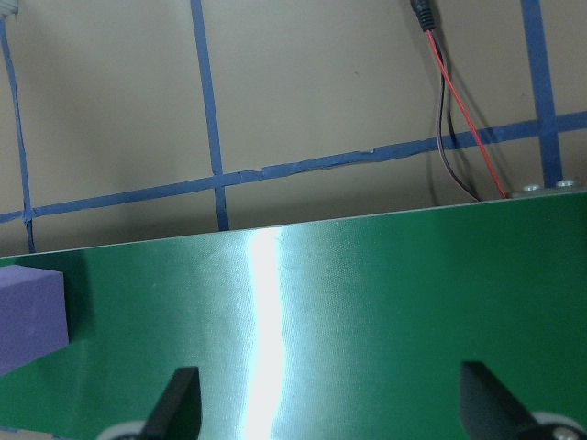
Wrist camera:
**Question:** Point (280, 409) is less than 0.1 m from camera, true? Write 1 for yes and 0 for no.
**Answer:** 0

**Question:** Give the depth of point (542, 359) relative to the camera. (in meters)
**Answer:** 0.202 m

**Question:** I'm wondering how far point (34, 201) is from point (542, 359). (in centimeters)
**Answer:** 48.2 cm

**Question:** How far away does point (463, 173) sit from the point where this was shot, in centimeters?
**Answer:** 28.0 cm

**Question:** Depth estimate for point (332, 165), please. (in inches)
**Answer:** 12.5 in

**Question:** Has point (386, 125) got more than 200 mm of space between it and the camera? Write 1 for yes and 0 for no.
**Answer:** 1

